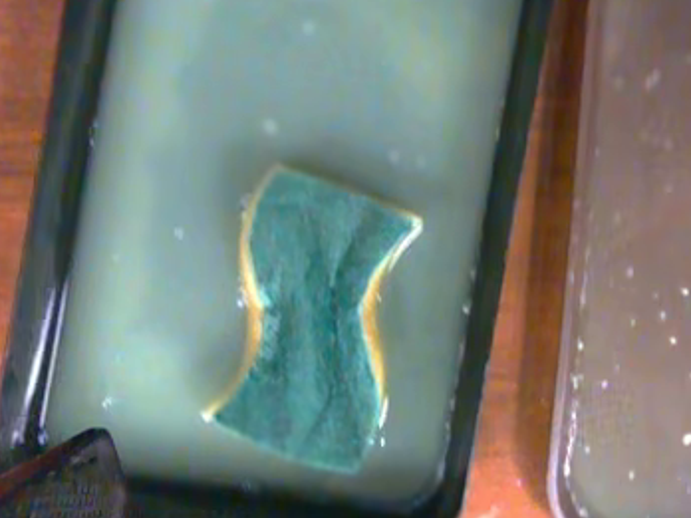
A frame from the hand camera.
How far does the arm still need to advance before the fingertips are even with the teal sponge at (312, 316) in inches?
6 in
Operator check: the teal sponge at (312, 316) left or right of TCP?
Left
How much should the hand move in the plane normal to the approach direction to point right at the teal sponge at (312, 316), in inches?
Left 2 in; down 3 in
